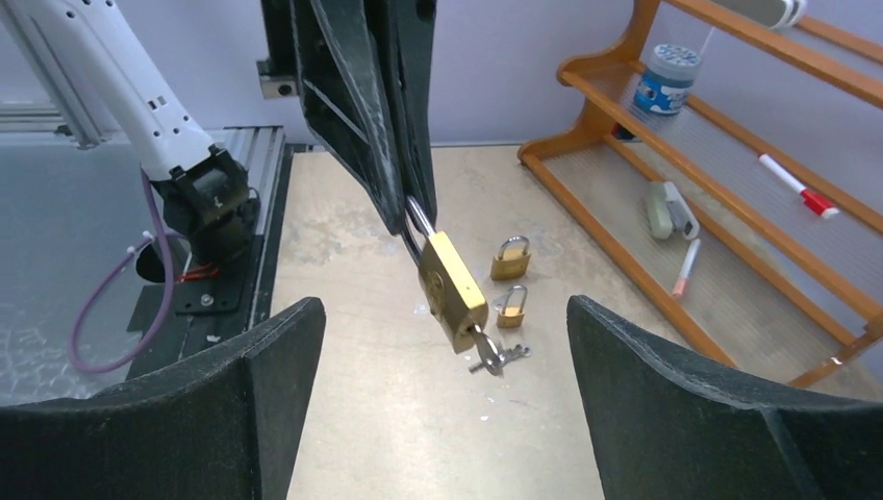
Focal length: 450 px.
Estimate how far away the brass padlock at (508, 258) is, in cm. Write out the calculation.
True size ≈ 4.6 cm
Edge pixels: (494, 258), (529, 258)
Size in pixels = 529 - 494 = 35 px
Distance from the camera = focal length · true size / size in pixels = 450 · 4.6 / 35 = 59.1 cm
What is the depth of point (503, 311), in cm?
52.6
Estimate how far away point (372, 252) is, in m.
0.61
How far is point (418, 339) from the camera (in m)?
0.53
